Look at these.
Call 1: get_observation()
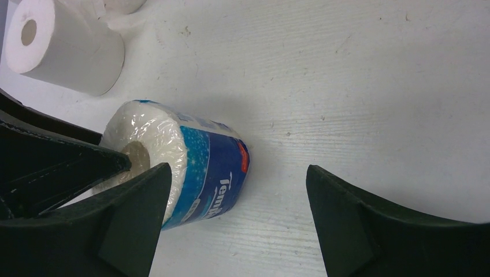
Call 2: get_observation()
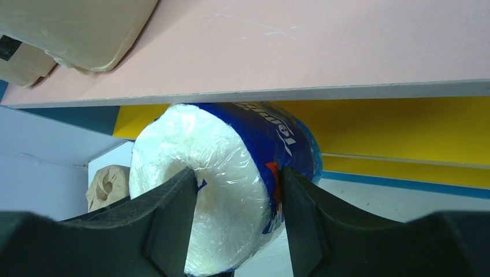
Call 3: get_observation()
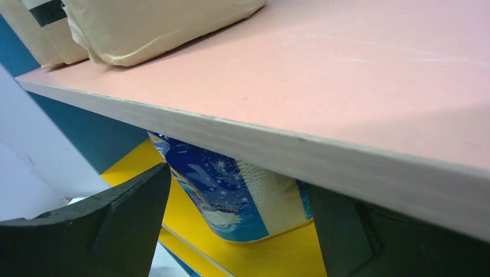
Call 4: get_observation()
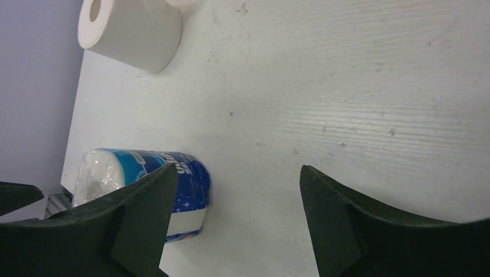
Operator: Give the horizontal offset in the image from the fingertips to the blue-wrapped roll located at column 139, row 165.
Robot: 0.096 metres to the left
